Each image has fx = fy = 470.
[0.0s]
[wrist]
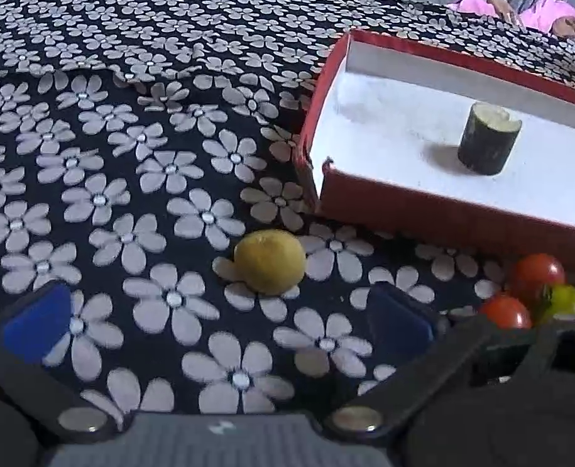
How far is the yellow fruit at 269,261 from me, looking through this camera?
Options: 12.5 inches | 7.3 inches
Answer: 7.3 inches
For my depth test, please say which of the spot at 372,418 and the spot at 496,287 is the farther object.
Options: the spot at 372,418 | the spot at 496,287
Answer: the spot at 496,287
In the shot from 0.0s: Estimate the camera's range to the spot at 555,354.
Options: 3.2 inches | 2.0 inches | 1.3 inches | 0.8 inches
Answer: 3.2 inches
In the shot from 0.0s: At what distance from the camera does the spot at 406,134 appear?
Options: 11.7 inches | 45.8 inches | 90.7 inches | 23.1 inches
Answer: 11.7 inches
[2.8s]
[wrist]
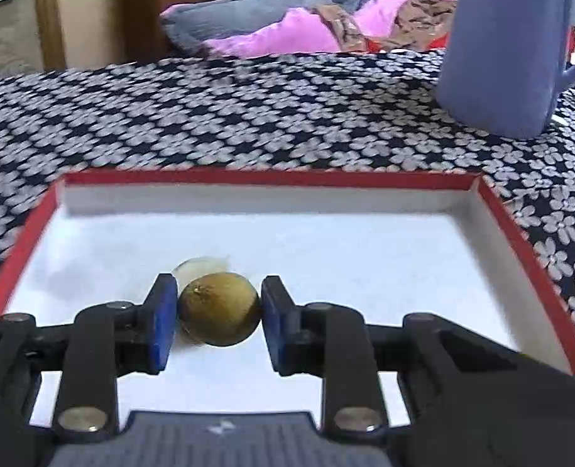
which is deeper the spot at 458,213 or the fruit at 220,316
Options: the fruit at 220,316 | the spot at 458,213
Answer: the spot at 458,213
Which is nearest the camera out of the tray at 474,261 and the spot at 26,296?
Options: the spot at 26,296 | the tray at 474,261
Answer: the spot at 26,296
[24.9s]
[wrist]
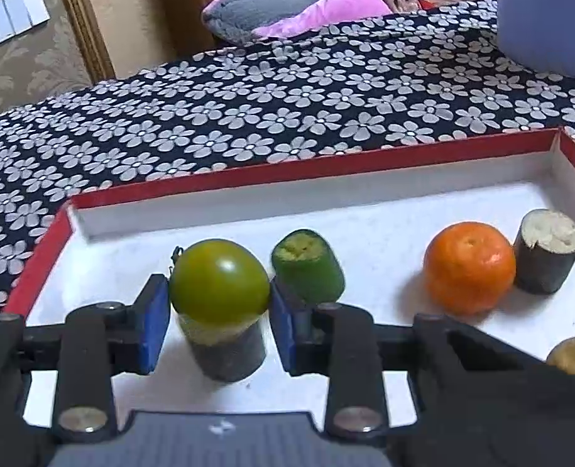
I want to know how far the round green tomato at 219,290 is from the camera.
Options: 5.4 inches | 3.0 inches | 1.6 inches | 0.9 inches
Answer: 5.4 inches
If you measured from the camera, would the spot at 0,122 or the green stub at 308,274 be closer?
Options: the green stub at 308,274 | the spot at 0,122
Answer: the green stub at 308,274
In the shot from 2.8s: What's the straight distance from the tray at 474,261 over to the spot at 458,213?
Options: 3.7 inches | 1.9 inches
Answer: 1.9 inches
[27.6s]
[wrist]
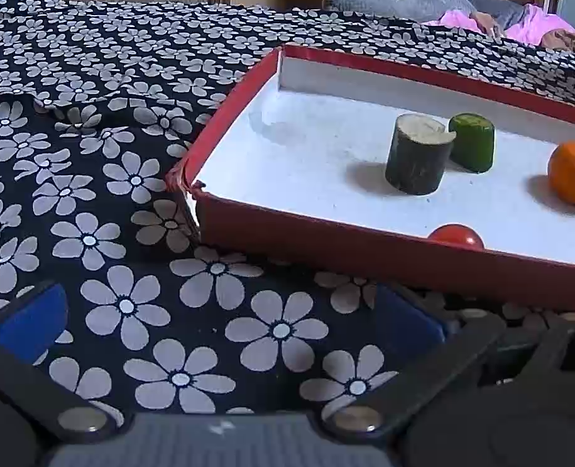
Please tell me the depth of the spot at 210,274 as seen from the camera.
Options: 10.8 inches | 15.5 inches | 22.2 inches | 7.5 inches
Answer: 7.5 inches
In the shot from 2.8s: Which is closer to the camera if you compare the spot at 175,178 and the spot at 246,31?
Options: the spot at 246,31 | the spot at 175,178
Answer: the spot at 175,178
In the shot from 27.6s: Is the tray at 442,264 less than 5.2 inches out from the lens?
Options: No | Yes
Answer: No
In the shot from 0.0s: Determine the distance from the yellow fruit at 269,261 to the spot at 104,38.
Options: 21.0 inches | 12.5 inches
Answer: 12.5 inches
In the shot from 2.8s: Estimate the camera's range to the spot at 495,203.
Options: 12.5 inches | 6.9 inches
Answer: 12.5 inches
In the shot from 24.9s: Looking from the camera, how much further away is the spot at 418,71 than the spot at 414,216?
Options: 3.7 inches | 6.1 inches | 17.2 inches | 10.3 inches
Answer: 6.1 inches
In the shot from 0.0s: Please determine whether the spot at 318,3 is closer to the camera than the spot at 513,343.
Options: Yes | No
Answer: No
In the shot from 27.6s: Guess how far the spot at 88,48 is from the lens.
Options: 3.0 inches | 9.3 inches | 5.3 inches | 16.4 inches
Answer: 16.4 inches
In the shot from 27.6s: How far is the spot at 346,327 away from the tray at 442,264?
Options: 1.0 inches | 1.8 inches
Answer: 1.8 inches
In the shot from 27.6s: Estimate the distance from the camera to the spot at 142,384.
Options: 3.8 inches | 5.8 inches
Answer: 5.8 inches
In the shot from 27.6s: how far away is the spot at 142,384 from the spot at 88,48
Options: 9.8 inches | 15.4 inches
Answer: 15.4 inches
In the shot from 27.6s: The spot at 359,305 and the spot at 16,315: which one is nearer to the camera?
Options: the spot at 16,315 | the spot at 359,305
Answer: the spot at 16,315
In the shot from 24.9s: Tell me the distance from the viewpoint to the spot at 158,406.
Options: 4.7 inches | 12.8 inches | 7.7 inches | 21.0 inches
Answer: 7.7 inches
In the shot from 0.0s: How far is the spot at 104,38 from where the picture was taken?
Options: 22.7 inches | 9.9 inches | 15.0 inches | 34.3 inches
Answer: 15.0 inches
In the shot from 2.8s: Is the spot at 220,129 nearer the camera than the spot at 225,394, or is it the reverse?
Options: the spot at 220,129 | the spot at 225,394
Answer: the spot at 225,394
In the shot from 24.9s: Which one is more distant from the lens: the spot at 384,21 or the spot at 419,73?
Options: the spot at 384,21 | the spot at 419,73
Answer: the spot at 384,21
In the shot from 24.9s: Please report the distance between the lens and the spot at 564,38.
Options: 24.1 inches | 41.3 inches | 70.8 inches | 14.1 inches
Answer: 14.1 inches
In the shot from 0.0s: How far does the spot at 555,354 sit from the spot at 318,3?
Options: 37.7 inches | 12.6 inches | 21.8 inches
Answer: 21.8 inches
